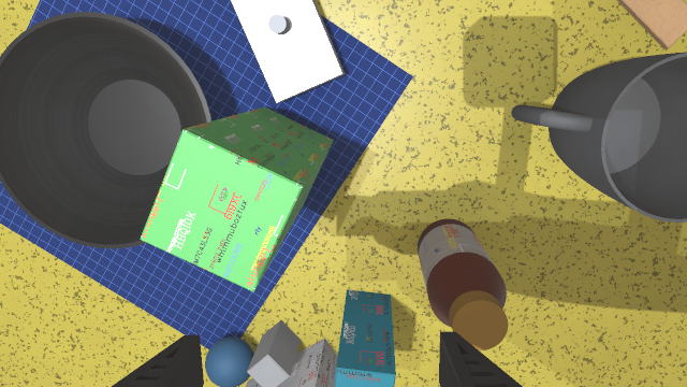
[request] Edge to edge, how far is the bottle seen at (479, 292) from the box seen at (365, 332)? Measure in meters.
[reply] 0.036 m.
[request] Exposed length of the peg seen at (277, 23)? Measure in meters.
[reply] 0.015 m.
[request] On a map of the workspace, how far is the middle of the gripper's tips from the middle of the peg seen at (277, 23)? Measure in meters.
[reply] 0.127 m.
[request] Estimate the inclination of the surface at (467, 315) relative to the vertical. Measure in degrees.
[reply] 90 degrees.
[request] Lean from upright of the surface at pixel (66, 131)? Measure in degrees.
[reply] 44 degrees.
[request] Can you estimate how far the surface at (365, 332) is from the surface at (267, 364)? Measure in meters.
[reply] 0.081 m.
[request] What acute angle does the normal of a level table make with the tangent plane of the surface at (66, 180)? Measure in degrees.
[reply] 40 degrees.
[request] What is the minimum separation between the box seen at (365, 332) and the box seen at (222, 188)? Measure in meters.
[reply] 0.079 m.
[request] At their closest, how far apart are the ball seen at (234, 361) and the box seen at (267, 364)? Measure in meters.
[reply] 0.007 m.
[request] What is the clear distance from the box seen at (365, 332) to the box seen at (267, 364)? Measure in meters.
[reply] 0.039 m.
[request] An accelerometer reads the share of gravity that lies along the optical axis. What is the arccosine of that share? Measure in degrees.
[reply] 13 degrees.
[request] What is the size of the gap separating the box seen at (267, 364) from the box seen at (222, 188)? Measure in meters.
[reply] 0.102 m.
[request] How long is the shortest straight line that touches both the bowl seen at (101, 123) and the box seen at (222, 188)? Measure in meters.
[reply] 0.006 m.
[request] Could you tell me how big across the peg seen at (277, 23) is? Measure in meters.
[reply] 0.012 m.
